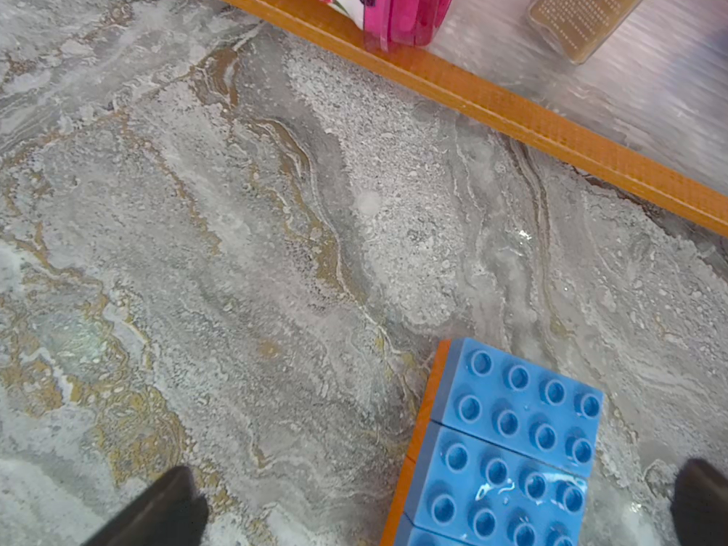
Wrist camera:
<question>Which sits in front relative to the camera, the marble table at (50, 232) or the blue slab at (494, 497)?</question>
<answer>It's the blue slab.</answer>
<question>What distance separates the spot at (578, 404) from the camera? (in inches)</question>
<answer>7.5 inches.</answer>
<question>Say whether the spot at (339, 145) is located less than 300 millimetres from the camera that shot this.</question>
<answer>Yes.</answer>
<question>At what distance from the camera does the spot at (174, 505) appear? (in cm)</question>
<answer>9.8 centimetres, roughly.</answer>
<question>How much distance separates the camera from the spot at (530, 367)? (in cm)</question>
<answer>Estimated at 19.2 centimetres.</answer>
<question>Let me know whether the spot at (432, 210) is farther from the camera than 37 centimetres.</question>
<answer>No.</answer>
